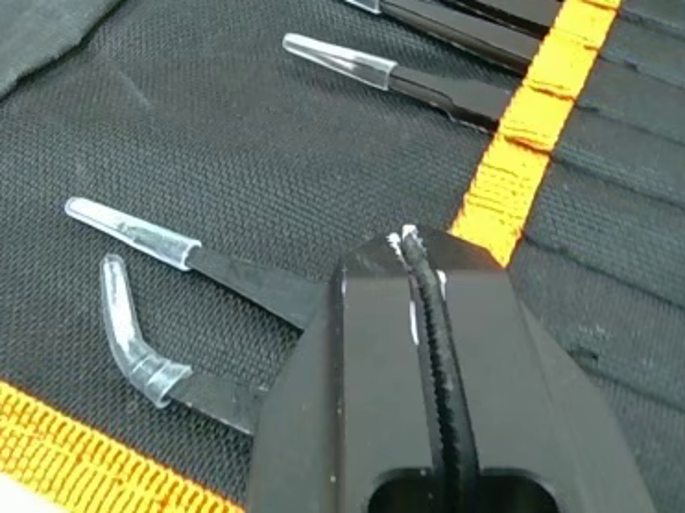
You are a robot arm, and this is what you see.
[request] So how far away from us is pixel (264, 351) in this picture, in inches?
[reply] 4
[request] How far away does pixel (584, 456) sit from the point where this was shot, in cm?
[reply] 6
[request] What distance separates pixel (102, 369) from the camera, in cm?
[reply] 11
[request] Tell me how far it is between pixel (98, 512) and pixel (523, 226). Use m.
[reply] 0.07
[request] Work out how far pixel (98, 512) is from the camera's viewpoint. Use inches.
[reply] 4
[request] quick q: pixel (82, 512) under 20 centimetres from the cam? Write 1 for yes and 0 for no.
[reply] 1
